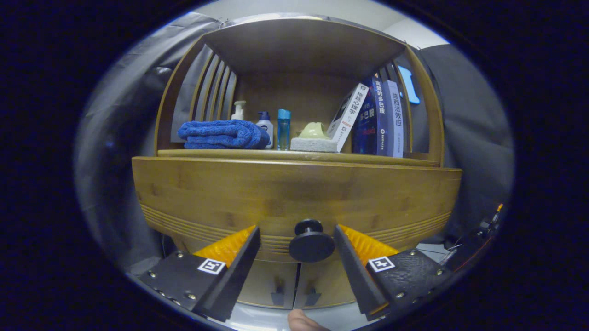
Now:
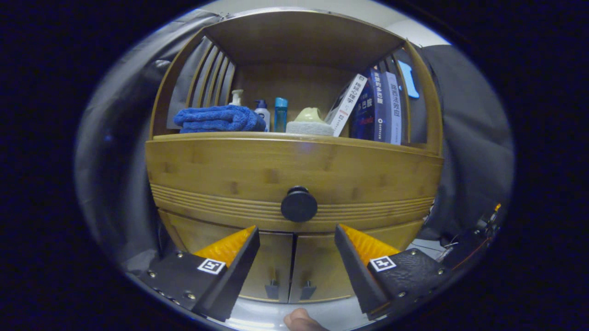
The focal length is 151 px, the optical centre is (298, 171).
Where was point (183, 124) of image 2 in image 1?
[187, 138]
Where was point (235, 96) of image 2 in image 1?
[238, 107]
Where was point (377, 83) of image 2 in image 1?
[378, 92]
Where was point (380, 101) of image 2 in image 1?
[382, 111]
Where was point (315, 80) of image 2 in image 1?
[317, 90]
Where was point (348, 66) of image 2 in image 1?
[349, 74]
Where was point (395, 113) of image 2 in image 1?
[397, 123]
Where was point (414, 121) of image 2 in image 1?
[415, 127]
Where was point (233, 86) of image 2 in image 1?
[236, 96]
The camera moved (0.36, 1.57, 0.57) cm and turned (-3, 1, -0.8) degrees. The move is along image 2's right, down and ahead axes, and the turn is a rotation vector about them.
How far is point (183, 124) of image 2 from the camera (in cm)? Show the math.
Match in image 1: (187, 138)
Lens distortion: too large to triangulate
Depth by eye ≈ 21.5 cm
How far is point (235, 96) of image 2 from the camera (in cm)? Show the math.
Match in image 1: (238, 107)
Lens distortion: too large to triangulate
Depth by eye ≈ 40.8 cm
